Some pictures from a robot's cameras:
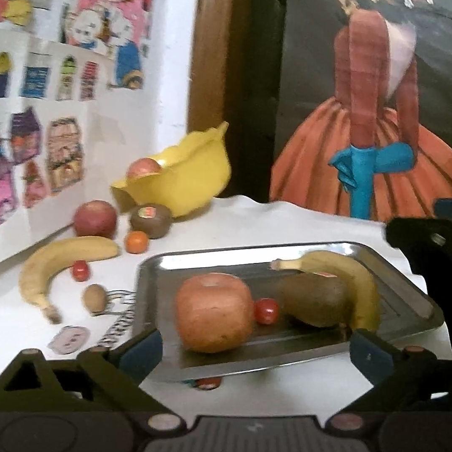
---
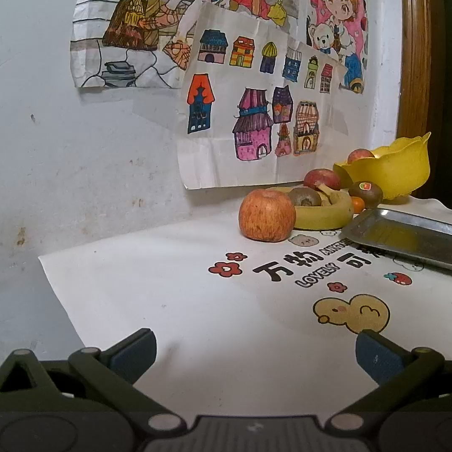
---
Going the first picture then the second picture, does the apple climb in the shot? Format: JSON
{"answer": "yes"}

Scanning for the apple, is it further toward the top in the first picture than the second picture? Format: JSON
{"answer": "no"}

